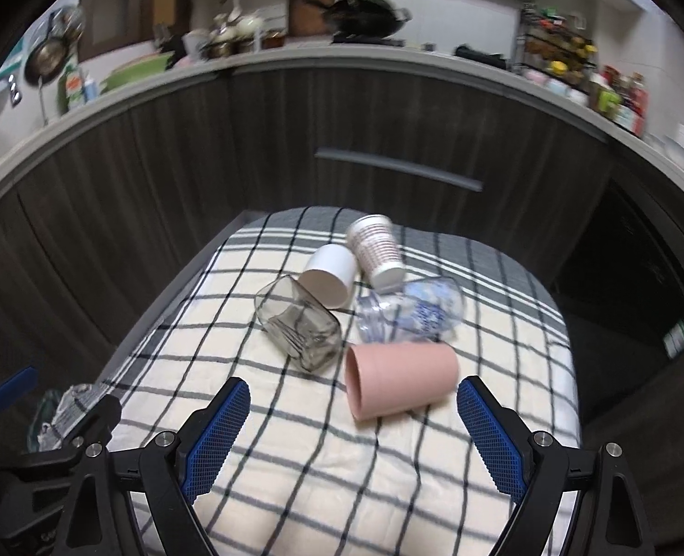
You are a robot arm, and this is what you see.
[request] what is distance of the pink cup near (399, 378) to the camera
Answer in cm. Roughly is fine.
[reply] 24
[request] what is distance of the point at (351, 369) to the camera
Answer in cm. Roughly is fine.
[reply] 30
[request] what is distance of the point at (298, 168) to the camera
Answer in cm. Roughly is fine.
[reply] 107
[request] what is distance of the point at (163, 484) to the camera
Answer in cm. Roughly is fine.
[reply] 5
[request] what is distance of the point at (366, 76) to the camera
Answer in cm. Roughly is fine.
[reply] 74
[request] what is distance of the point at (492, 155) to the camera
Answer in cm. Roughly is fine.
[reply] 76
